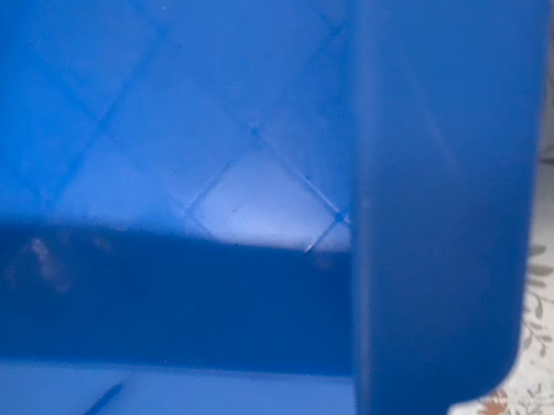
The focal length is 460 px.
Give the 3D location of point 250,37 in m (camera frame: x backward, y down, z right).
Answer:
(-0.136, -0.045, -0.006)

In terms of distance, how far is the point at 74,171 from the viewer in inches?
6.54

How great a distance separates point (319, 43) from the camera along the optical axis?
0.426 feet

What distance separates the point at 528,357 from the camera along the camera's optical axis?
14.3cm

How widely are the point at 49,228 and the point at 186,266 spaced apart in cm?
4.5

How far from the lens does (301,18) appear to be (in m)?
0.130

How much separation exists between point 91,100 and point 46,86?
0.014m

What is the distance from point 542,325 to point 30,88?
176mm

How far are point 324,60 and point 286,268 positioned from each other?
6.3 centimetres

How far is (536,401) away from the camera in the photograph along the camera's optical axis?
146 mm

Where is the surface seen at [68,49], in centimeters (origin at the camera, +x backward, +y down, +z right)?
(-15.5, -4.3, -5.7)

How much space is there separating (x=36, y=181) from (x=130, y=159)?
0.106ft

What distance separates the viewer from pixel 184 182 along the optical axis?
6.13 inches

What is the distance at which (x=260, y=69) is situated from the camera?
138 millimetres

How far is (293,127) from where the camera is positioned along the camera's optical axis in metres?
0.139

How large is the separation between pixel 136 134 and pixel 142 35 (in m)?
0.027

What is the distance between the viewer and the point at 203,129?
149 mm

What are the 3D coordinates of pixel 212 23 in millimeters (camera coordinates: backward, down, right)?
(-139, -48, -16)
